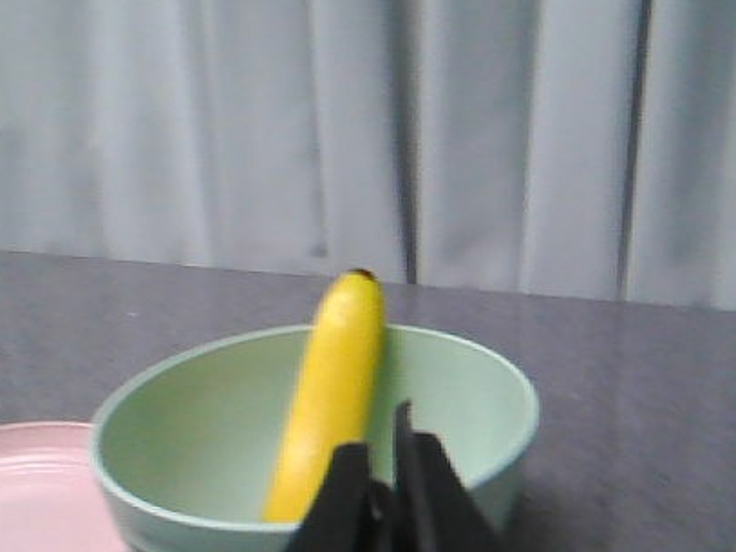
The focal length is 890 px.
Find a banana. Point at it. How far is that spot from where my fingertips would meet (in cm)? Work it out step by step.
Where the fingertips would meet: at (395, 507), depth ≈ 11.7 cm
Banana: at (326, 391), depth ≈ 44.3 cm
Forward = object depth - fingertip depth = 44.3 - 11.7 = 32.6 cm
Right of the fingertips ≈ -2.6 cm
Down from the fingertips ≈ 3.2 cm
Total distance = sqrt(forward^2 + right^2 + down^2) = sqrt(32.6^2 + (-2.6)^2 + 3.2^2) = 32.9 cm
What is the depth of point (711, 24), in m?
0.696
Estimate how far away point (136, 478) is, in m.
0.411
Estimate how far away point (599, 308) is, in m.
0.772
